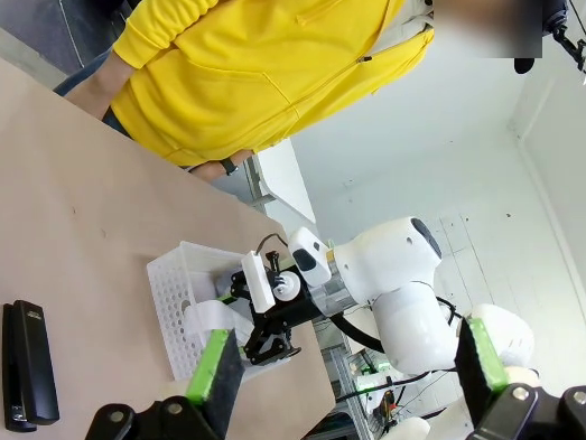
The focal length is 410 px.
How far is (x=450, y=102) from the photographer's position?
2.685m

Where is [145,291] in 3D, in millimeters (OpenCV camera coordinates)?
(-211, 102, 547)

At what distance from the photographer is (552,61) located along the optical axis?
7.169 feet

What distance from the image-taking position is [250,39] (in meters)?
0.640

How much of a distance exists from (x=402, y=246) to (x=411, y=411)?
237.7 cm

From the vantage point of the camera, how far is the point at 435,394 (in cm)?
242.3

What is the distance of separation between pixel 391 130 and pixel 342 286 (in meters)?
2.509

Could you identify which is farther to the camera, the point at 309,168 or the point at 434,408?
the point at 309,168

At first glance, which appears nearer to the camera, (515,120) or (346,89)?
(346,89)

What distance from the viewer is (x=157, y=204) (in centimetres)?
66.0

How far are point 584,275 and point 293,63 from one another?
2739 mm

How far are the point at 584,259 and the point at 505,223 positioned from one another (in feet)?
2.149

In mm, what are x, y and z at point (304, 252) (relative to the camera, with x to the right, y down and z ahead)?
(14, 43, 531)

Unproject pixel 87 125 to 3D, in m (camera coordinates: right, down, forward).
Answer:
(-0.305, -0.136, 0.538)

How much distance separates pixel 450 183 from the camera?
293.0 centimetres

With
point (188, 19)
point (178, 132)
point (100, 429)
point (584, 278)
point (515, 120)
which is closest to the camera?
point (100, 429)

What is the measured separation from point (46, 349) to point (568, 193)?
118.97 inches

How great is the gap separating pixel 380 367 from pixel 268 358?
1.709 m

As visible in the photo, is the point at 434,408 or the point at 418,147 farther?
the point at 418,147

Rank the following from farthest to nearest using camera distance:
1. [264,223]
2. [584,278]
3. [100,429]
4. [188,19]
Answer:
[584,278] > [264,223] > [188,19] > [100,429]

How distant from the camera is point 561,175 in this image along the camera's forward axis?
7.990 feet

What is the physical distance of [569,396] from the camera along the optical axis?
8.1 cm

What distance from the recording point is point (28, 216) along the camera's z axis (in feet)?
1.270
